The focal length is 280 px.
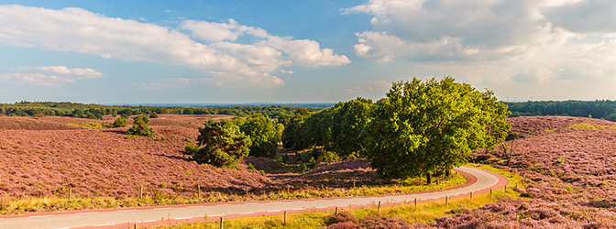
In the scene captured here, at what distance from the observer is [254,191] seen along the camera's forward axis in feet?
111

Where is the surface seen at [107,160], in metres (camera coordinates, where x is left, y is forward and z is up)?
(24.65, 34.09, -5.70)

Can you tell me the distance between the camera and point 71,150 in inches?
1367

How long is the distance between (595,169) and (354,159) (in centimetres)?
3620

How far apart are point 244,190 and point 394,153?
18.5 meters

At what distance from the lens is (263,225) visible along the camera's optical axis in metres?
17.8

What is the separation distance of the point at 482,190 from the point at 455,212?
531 inches

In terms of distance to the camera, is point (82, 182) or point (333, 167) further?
point (333, 167)

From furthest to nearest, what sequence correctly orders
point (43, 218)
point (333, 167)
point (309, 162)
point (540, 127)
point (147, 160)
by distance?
point (540, 127) → point (309, 162) → point (333, 167) → point (147, 160) → point (43, 218)

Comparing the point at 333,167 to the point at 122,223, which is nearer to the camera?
the point at 122,223

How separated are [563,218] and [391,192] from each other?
15.9m

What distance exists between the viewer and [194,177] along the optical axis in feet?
116

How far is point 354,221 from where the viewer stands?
18.7 meters

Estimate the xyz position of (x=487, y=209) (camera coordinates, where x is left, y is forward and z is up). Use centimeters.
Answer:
(-1340, 2072, -710)

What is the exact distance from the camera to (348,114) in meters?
60.3

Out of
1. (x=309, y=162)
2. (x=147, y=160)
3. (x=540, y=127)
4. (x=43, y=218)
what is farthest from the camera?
(x=540, y=127)

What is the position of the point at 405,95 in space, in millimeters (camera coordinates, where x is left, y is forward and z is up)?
(-12786, 36281, 2461)

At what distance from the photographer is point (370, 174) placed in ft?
144

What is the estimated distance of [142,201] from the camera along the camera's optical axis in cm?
2355

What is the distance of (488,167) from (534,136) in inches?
1311

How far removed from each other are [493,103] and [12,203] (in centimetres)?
5778

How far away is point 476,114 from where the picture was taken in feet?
105
